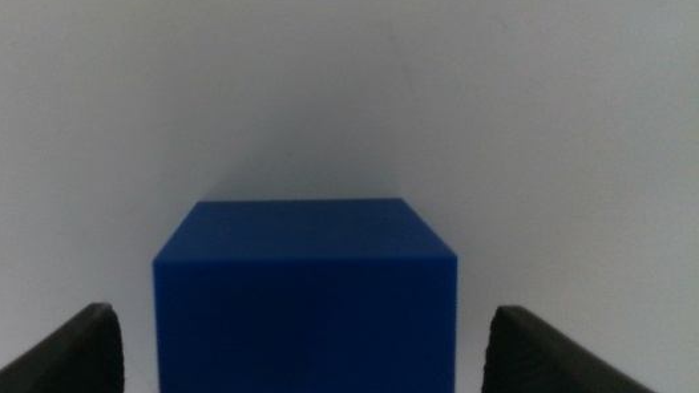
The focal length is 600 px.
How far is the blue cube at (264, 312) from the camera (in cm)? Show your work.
Physical span ~ 5.5 cm
Endpoints: (156, 312), (455, 312)
Apparent span = 455 - 156 = 299 px
Distance = focal length * physical span / apparent span = 600 * 5.5 / 299 = 11.0 cm
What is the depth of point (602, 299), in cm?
16.0
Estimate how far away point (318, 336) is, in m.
0.111
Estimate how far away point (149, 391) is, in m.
0.171
